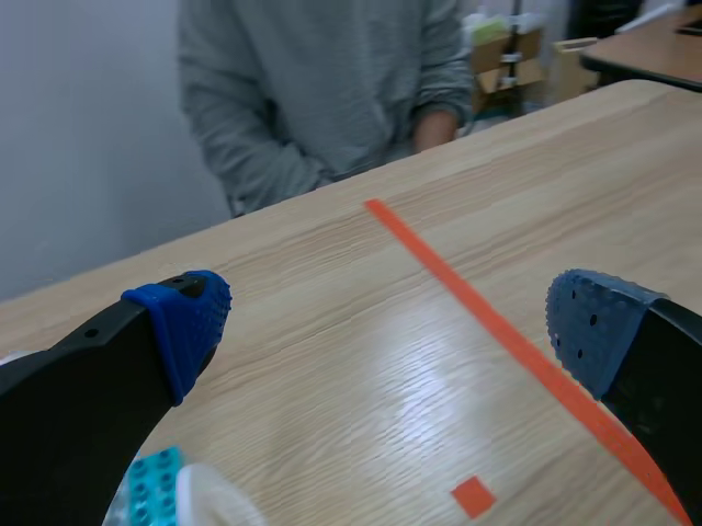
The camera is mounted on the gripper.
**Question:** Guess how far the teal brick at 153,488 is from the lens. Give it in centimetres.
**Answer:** 27.4

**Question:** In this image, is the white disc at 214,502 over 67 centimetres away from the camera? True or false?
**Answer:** False

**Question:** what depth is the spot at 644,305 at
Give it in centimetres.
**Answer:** 8.2

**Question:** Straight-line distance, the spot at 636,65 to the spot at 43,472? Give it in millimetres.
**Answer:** 912

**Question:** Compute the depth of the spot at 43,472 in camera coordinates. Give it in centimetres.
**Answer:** 6.5

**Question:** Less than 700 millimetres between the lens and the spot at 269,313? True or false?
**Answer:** True

